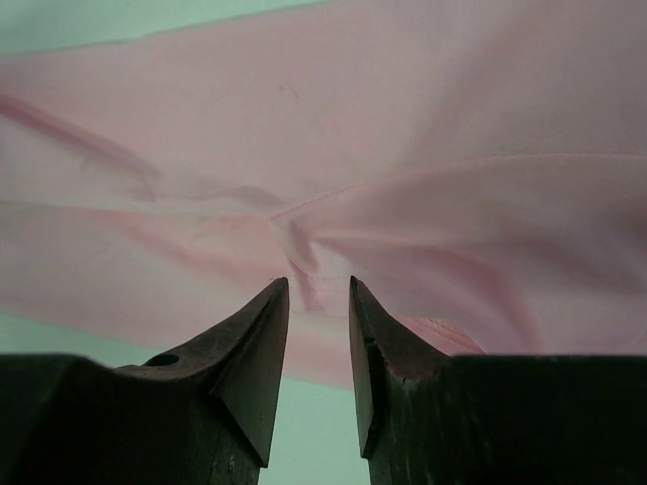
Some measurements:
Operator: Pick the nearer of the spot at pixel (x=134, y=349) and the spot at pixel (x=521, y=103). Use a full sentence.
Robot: Looking at the spot at pixel (x=134, y=349) and the spot at pixel (x=521, y=103), what sits nearer the lens is the spot at pixel (x=521, y=103).
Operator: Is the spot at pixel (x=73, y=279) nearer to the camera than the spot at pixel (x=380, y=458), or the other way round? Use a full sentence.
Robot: Measured from the camera, the closer of the spot at pixel (x=380, y=458) and the spot at pixel (x=73, y=279) is the spot at pixel (x=380, y=458).
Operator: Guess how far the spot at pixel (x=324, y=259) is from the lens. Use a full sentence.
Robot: The distance from the camera to the spot at pixel (x=324, y=259) is 21.4 cm.
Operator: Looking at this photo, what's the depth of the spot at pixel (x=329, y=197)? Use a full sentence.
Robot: The spot at pixel (x=329, y=197) lies at roughly 20.4 cm from the camera.
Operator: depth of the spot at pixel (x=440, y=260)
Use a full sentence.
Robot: The photo places the spot at pixel (x=440, y=260) at a depth of 19.2 cm.
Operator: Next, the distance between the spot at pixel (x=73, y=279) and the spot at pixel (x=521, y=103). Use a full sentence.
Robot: In the real scene, the spot at pixel (x=73, y=279) and the spot at pixel (x=521, y=103) are separated by 33.0 cm, point to point.
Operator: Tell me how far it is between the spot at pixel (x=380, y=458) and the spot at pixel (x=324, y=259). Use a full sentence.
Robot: The direct distance between the spot at pixel (x=380, y=458) and the spot at pixel (x=324, y=259) works out to 14.8 cm.
